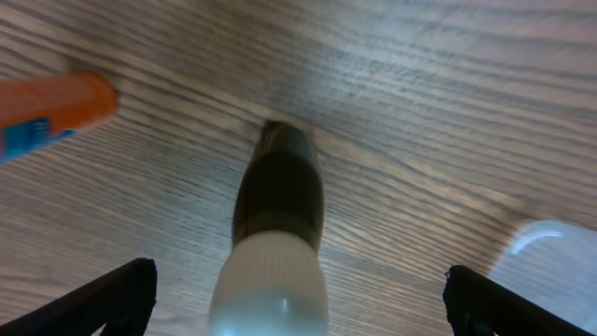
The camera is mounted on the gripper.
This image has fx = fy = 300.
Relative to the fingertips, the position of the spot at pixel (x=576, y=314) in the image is lower.
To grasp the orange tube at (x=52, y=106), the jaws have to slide left.
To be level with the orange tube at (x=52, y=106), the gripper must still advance 4 centimetres.
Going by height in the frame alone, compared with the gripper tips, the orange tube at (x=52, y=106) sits higher.
